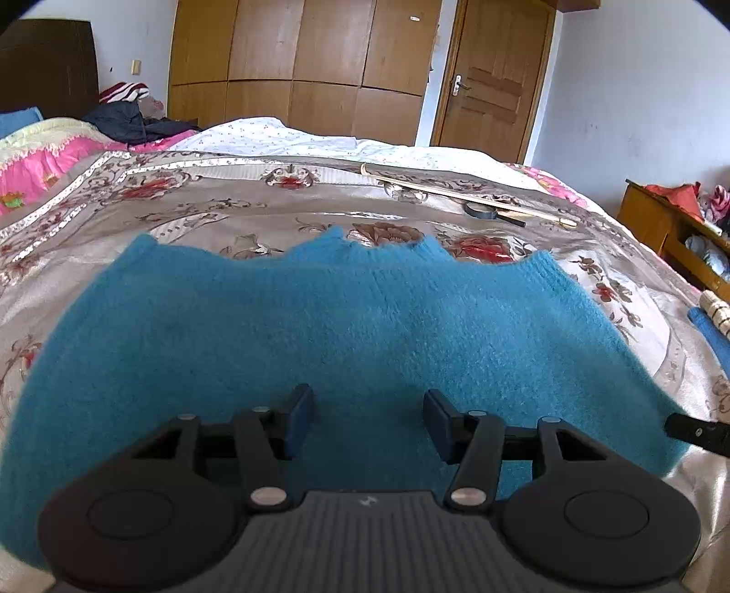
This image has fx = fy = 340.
* **depth reading for the thin wooden stick (inches):** 24.0
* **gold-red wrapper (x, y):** no gold-red wrapper in this image
